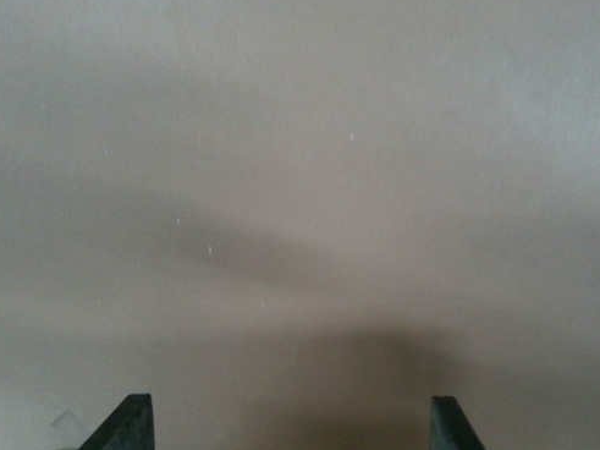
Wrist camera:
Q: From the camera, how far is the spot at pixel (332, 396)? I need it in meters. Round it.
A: 0.31 meters.
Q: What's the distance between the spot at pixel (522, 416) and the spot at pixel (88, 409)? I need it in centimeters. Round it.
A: 30 centimeters.
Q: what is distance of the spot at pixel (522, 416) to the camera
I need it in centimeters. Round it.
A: 30 centimeters.
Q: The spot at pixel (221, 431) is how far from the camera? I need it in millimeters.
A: 329 millimeters.
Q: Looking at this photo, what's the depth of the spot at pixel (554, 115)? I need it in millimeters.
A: 258 millimeters.
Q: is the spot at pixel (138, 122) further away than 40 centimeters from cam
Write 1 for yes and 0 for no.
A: 0
